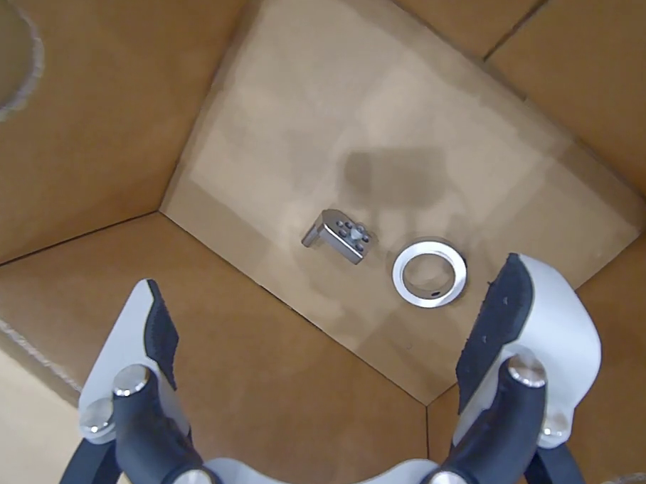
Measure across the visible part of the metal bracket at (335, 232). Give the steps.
Actual size ≈ 4.2 cm
Edges: (312, 224), (368, 245)
Size in pixels = √((368 − 312)² + (245 − 224)²) = 60 px
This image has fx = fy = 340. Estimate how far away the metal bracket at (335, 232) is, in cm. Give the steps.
Depth = focal length × actual size / size in pixels = 340 × 4.2 / 60 = 23.8 cm
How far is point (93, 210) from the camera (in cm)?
21.5
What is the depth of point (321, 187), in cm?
24.7
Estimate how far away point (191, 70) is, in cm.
21.3
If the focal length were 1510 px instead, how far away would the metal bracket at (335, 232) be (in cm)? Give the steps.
Depth = focal length × actual size / size in pixels = 1510 × 4.2 / 60 = 105.7 cm
